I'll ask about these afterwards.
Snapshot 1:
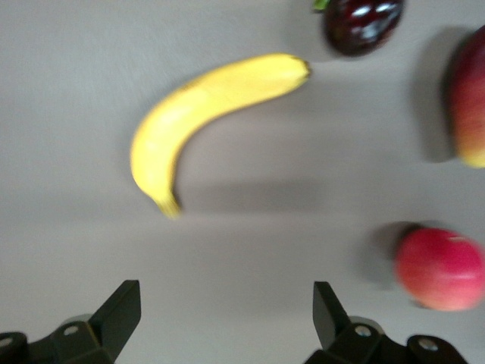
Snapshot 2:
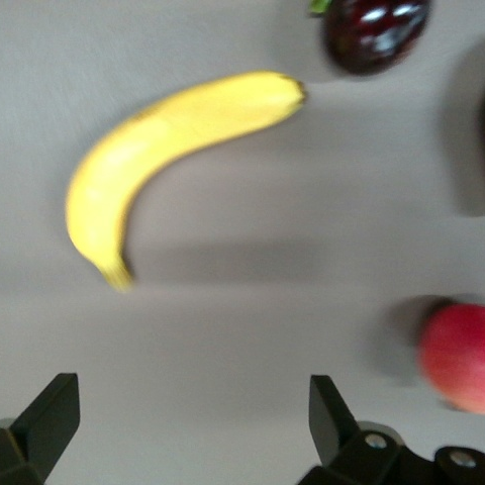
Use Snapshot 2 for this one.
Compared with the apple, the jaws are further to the left in the image.
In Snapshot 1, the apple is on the right.
